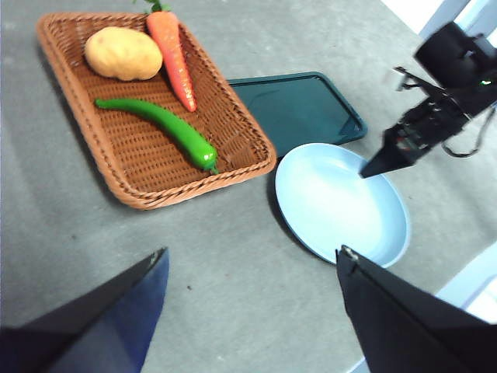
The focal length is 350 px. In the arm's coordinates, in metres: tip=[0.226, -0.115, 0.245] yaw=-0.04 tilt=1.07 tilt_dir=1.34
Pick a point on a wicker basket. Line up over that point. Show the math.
Wicker basket: pixel (113, 140)
Spot straight below the gripper: below the picture
Offset right in the picture ~ -0.100 m
Offset up in the picture ~ 0.238 m
Picture right, in the arm's axes = (cos(yaw), sin(yaw)) = (cos(-0.04), sin(-0.04)) = (0.999, -0.040)
Picture up, in the arm's axes = (-sin(yaw), cos(yaw)) = (0.040, 0.999)
Move = offset right * picture right + offset up * picture up = -0.100 * (0.999, -0.040) + 0.238 * (0.040, 0.999) = (-0.090, 0.242) m
Goal = tip + move = (0.226, -0.115) + (-0.090, 0.242) = (0.136, 0.127) m
Length of the move = sqrt((-0.090)**2 + 0.242**2) = 0.258 m
Already lined up (within 0.02 m)? 0.258 >= 0.02, so no
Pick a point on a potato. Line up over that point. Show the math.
Potato: pixel (123, 53)
Spot straight below the gripper: below the picture
Offset right in the picture ~ -0.113 m
Offset up in the picture ~ 0.337 m
Picture right, in the arm's axes = (cos(yaw), sin(yaw)) = (cos(-0.04), sin(-0.04)) = (0.999, -0.040)
Picture up, in the arm's axes = (-sin(yaw), cos(yaw)) = (0.040, 0.999)
Move = offset right * picture right + offset up * picture up = -0.113 * (0.999, -0.040) + 0.337 * (0.040, 0.999) = (-0.099, 0.341) m
Goal = tip + move = (0.226, -0.115) + (-0.099, 0.341) = (0.127, 0.226) m
Length of the move = sqrt((-0.099)**2 + 0.341**2) = 0.355 m
Already lined up (within 0.02 m)? 0.355 >= 0.02, so no
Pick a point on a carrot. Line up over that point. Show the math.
Carrot: pixel (171, 50)
Spot straight below the gripper: below the picture
Offset right in the picture ~ -0.059 m
Offset up in the picture ~ 0.377 m
Picture right, in the arm's axes = (cos(yaw), sin(yaw)) = (cos(-0.04), sin(-0.04)) = (0.999, -0.040)
Picture up, in the arm's axes = (-sin(yaw), cos(yaw)) = (0.040, 0.999)
Move = offset right * picture right + offset up * picture up = -0.059 * (0.999, -0.040) + 0.377 * (0.040, 0.999) = (-0.044, 0.379) m
Goal = tip + move = (0.226, -0.115) + (-0.044, 0.379) = (0.182, 0.264) m
Length of the move = sqrt((-0.044)**2 + 0.379**2) = 0.382 m
Already lined up (within 0.02 m)? 0.382 >= 0.02, so no
